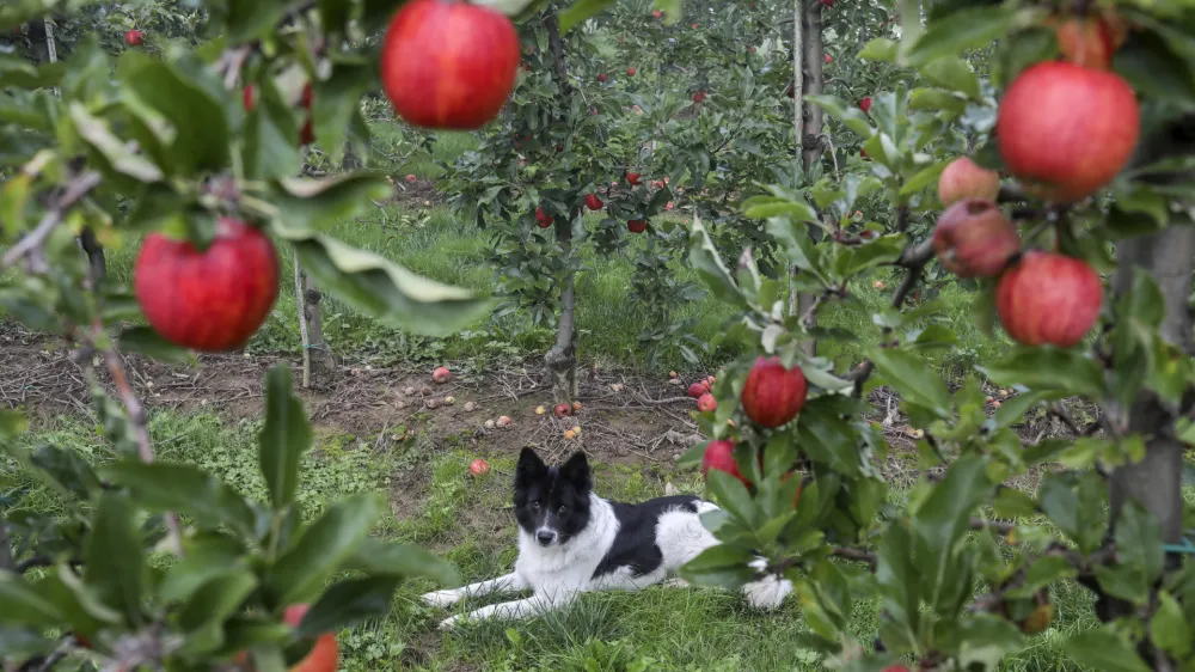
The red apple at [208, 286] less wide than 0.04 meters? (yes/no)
no
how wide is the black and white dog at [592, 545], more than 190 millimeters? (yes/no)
yes
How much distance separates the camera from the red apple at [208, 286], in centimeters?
63.0 centimeters
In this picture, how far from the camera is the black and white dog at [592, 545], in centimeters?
252.6 centimeters
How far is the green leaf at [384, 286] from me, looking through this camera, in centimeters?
64.3 centimeters
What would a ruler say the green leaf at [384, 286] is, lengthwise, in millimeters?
120 millimeters
